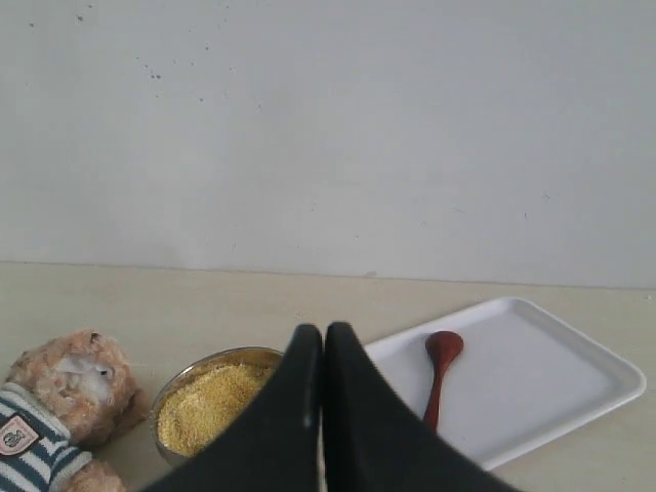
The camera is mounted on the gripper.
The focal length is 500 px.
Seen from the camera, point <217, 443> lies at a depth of 3 inches.
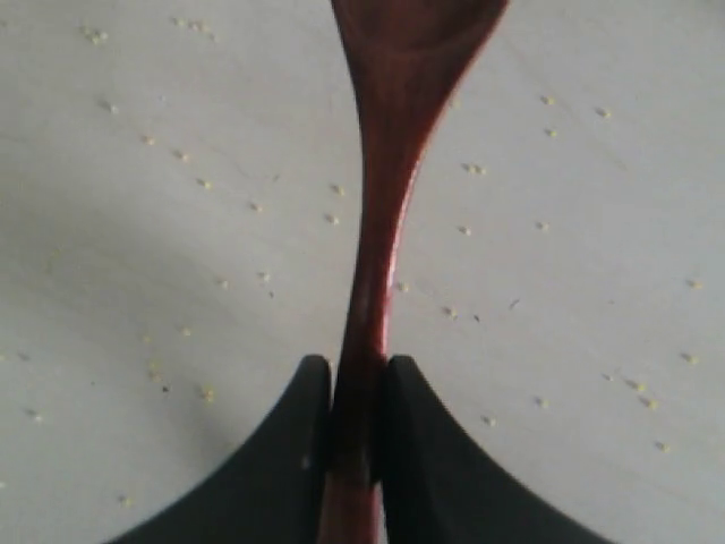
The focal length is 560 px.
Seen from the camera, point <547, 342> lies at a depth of 6 inches.
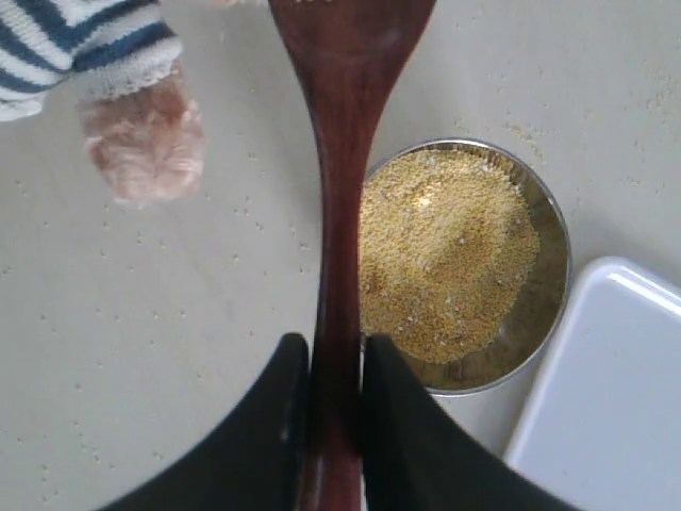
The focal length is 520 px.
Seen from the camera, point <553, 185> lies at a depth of 14 inches.
